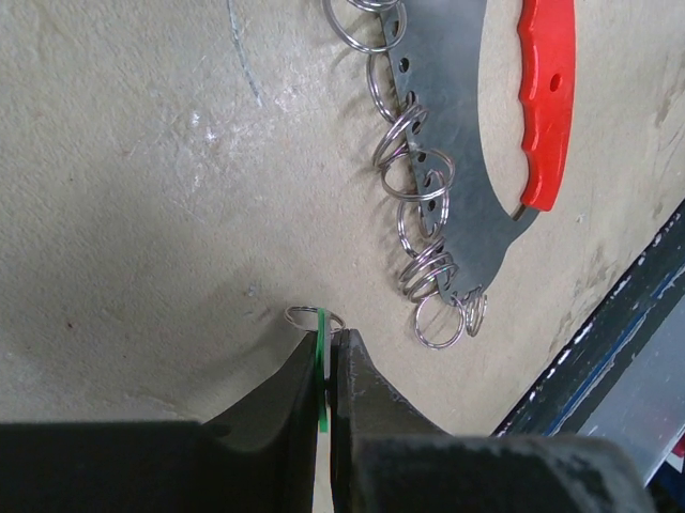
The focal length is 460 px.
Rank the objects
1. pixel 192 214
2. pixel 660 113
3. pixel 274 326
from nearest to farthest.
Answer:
pixel 192 214
pixel 274 326
pixel 660 113

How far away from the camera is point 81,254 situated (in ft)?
0.357

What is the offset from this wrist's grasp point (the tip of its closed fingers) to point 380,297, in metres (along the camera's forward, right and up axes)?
(0.027, 0.017, 0.009)

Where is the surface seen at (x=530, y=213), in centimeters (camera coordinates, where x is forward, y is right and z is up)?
(20.8, 8.6, 2.0)

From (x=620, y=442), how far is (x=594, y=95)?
1.393 ft

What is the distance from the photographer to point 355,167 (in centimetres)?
14.4

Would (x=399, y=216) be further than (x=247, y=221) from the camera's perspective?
Yes

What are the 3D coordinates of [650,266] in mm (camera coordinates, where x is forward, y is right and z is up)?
(333, 229, -8)

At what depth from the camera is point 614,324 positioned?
1.096 feet

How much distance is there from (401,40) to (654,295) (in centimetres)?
33.7

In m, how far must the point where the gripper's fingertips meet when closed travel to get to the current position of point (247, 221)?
0.046

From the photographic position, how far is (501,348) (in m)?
0.250

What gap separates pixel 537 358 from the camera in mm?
284

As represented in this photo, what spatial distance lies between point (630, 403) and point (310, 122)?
466mm

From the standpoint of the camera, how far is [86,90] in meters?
0.097

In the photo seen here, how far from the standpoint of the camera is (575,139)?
21.1cm

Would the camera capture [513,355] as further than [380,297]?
Yes

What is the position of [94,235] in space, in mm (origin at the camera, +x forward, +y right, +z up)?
(109, -58, 5)

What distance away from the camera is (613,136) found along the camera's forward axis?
0.231 meters

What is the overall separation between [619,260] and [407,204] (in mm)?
213

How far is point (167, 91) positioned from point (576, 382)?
13.23 inches

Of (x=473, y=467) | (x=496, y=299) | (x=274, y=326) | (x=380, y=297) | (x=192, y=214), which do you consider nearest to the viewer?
(x=473, y=467)

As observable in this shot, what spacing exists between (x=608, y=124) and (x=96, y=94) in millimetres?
225

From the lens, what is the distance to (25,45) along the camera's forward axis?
0.089 meters

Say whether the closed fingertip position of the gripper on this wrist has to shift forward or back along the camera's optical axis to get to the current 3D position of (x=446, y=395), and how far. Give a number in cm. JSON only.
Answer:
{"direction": "forward", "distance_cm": 8.7}

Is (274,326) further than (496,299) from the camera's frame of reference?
No

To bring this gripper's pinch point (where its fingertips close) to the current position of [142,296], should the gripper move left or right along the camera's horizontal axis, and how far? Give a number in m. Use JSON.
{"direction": "left", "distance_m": 0.050}
